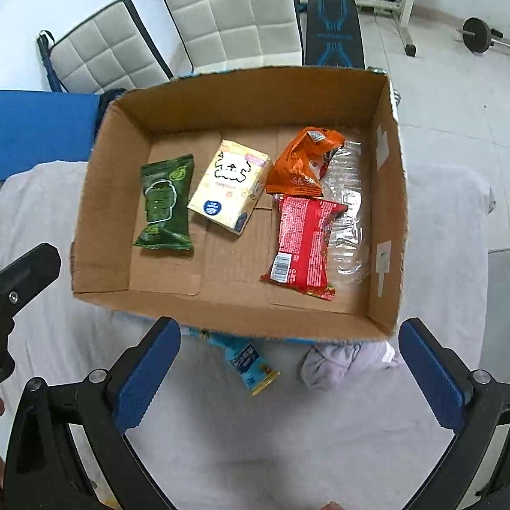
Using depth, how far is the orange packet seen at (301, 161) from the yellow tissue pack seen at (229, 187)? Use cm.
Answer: Roughly 8.4 cm.
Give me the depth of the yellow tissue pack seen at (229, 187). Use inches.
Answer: Roughly 11.0 in.
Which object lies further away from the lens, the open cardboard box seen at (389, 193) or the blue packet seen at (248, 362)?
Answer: The blue packet.
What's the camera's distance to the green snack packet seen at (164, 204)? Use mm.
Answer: Roughly 289 mm.
